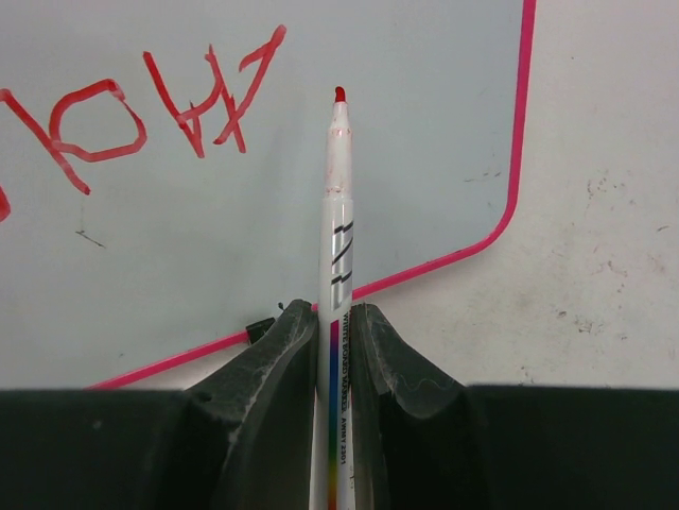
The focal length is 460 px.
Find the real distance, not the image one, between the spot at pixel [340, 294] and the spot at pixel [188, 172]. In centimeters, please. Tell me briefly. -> Just about 7.3 centimeters.
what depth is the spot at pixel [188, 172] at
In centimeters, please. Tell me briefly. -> Somewhere near 16.2 centimeters.
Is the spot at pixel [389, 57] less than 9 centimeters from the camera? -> no
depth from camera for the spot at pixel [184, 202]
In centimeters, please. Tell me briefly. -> Estimated at 16.7 centimeters.
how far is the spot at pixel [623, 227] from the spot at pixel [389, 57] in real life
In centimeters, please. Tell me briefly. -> Around 20.7 centimeters.
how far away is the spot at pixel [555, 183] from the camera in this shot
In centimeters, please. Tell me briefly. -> About 28.9 centimeters.
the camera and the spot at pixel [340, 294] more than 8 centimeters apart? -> yes
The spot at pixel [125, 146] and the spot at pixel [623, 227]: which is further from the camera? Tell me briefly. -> The spot at pixel [623, 227] is more distant.
